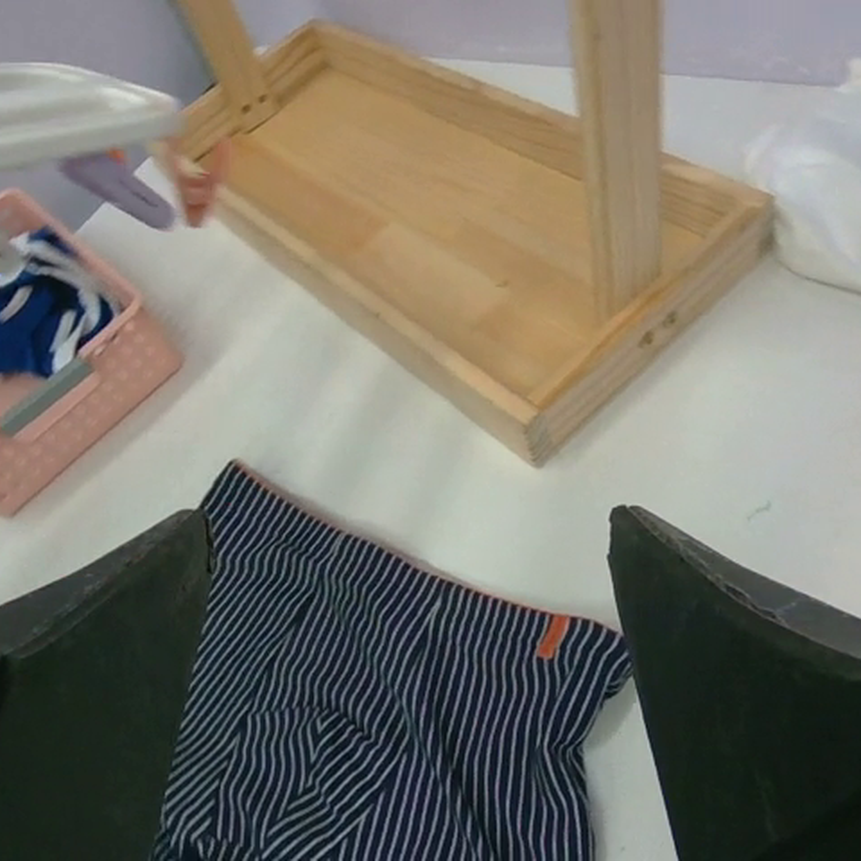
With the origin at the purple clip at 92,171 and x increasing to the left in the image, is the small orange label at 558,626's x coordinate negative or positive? negative
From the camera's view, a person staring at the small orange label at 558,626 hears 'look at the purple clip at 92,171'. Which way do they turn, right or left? left
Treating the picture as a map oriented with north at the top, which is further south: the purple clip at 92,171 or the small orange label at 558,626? the small orange label
